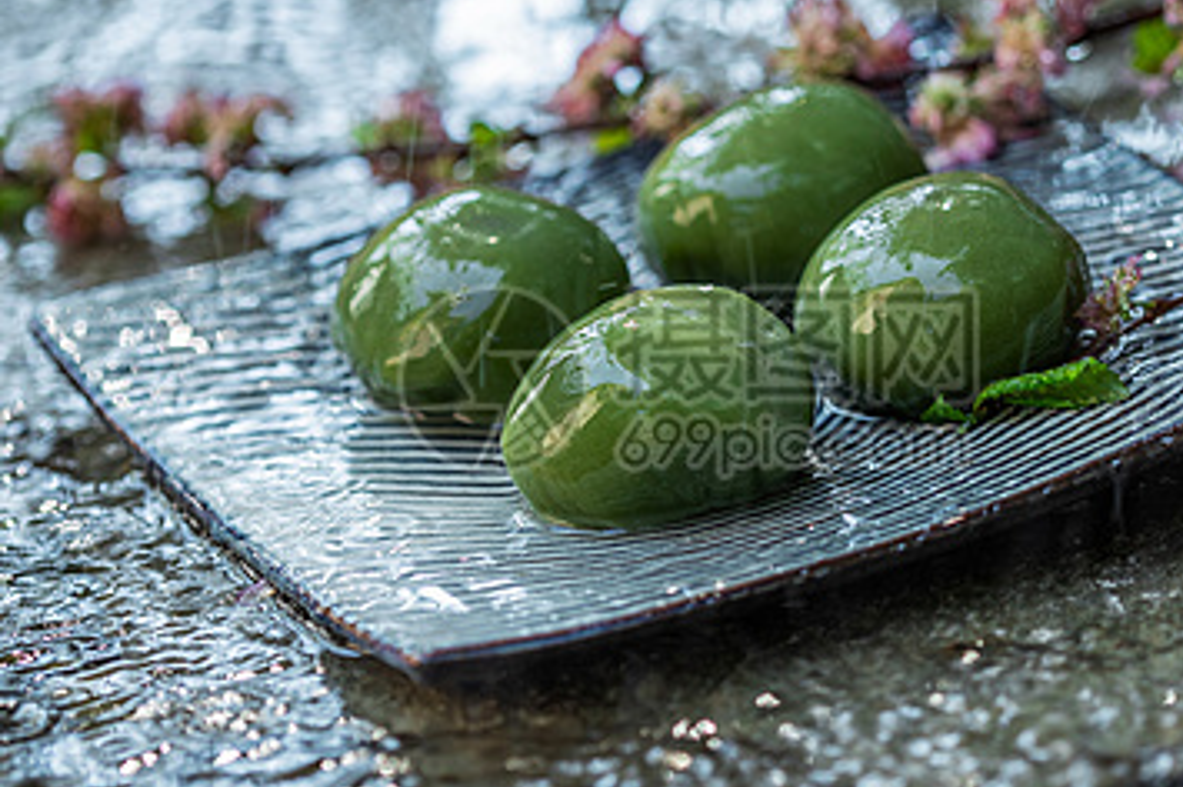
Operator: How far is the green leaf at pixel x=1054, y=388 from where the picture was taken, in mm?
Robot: 612 millimetres
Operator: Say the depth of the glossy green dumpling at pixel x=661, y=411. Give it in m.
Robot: 0.598 metres
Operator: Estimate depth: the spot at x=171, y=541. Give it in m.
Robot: 0.645 metres
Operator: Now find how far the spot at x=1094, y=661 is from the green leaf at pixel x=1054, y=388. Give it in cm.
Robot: 6.4 centimetres
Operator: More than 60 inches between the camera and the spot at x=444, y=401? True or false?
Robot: false
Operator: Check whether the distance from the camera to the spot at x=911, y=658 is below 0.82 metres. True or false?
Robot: true
